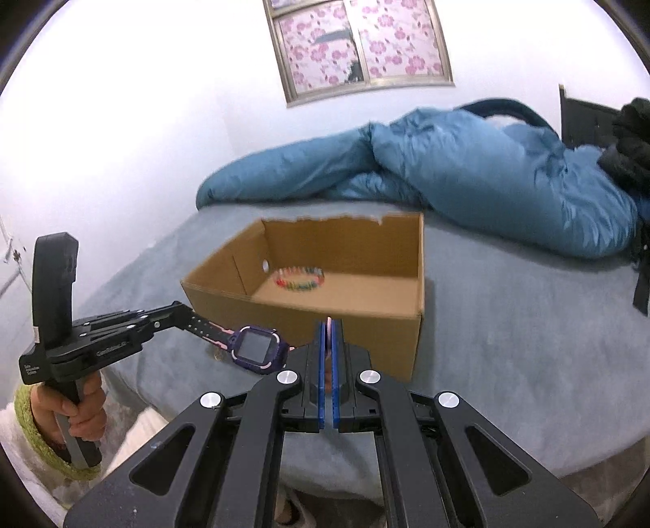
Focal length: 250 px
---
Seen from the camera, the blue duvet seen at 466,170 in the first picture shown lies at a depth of 15.0 in.
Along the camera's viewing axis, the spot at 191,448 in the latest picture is 1.8 in out.
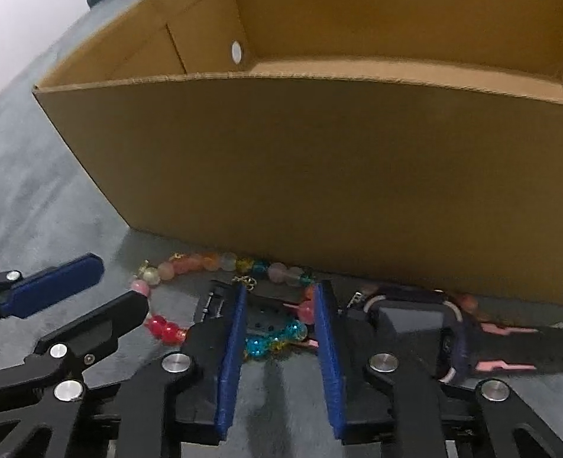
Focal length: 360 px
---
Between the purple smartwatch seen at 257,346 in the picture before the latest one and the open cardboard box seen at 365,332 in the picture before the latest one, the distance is 3.5 in.
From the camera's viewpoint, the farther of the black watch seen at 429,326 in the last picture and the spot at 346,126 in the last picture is the black watch seen at 429,326 in the last picture.
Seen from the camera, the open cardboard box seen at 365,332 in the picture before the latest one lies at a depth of 8.1 in.
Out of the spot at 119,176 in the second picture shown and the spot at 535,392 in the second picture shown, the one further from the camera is the spot at 119,176 in the second picture shown.
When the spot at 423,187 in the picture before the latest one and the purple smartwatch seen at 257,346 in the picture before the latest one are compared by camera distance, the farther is the spot at 423,187 in the picture before the latest one.
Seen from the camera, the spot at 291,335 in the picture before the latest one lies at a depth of 9.5 in.
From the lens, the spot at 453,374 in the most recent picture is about 4.2 in away.
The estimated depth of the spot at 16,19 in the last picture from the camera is 35.2 in.
